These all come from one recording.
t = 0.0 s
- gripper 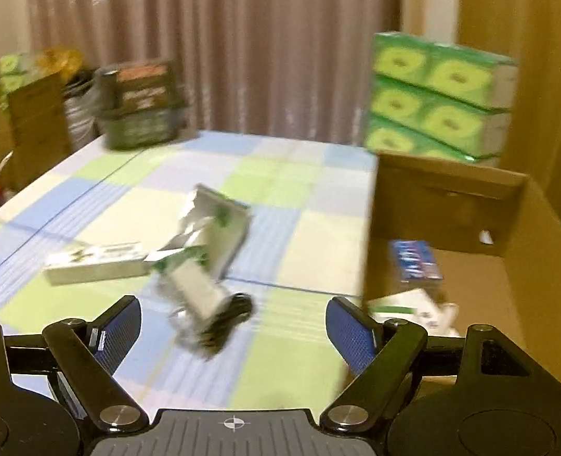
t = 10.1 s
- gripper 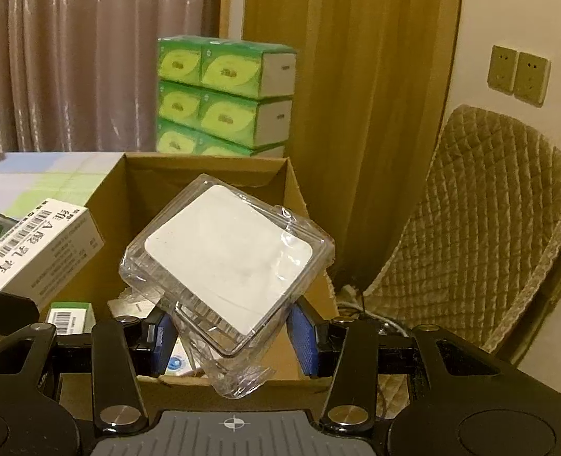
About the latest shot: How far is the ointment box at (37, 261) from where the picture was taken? 15 centimeters
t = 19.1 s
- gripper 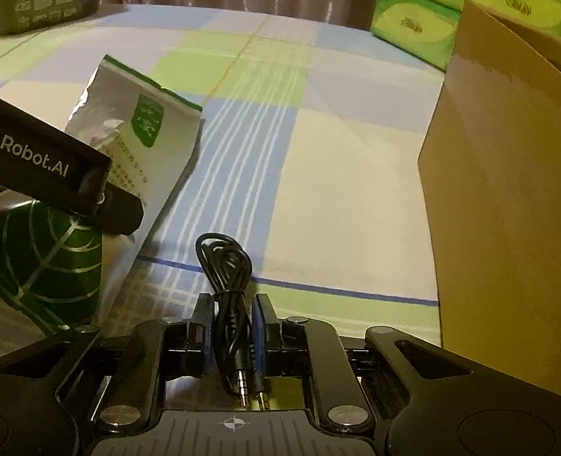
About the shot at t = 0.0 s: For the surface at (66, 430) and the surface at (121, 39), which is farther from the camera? the surface at (121, 39)
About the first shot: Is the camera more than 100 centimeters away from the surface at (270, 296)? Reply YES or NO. NO
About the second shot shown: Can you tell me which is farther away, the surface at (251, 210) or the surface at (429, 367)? the surface at (251, 210)
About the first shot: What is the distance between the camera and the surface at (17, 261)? 45 centimeters
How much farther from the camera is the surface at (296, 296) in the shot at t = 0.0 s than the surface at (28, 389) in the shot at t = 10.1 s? 38 centimeters
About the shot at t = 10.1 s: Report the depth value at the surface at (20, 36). 119 centimeters
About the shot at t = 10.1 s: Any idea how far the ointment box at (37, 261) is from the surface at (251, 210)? 10 centimeters
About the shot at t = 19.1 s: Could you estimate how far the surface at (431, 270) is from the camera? 21 centimeters
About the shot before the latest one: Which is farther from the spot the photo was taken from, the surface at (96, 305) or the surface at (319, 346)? the surface at (96, 305)
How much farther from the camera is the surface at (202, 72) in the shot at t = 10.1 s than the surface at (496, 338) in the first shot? 55 centimeters
